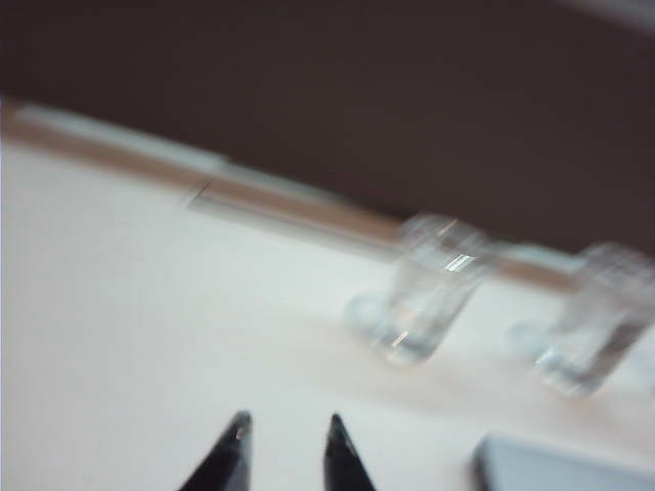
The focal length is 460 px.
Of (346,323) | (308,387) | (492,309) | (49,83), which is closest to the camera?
(308,387)

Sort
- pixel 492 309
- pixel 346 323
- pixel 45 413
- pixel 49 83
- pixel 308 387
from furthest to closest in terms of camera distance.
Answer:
pixel 49 83, pixel 492 309, pixel 346 323, pixel 308 387, pixel 45 413

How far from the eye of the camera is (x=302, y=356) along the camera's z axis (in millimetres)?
418

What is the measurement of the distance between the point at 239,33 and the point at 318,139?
0.188 meters

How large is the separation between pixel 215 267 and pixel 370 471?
28.1 centimetres

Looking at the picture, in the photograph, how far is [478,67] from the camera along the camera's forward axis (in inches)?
26.24

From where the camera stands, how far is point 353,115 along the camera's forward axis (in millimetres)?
711

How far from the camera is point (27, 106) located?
75.0 centimetres

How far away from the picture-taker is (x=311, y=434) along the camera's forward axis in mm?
343

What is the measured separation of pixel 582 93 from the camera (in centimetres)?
67.1

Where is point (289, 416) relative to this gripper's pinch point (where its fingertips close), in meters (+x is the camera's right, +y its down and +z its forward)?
(-0.026, 0.091, 0.256)

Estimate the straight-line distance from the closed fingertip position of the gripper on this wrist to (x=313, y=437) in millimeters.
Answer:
266

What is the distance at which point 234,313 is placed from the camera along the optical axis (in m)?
0.450

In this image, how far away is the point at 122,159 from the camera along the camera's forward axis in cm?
73.4

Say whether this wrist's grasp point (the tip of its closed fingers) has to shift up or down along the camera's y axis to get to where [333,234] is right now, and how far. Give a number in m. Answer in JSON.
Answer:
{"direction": "up", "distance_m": 0.056}

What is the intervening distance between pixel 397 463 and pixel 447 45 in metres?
0.556

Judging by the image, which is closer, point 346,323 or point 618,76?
point 346,323

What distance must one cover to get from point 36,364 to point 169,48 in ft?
1.708

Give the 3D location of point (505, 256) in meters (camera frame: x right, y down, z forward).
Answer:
(0.291, 0.016, 0.802)

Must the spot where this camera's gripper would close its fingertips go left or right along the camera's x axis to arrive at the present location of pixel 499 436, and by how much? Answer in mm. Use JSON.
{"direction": "right", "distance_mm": 148}

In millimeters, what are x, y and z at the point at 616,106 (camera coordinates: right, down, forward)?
(405, -202, 675)

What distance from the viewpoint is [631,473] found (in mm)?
361

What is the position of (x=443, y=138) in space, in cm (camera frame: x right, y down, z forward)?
(16.5, -16.7, 71.6)

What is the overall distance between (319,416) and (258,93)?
51.7 cm

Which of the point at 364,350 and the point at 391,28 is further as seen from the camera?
the point at 391,28

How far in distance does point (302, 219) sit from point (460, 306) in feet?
1.101
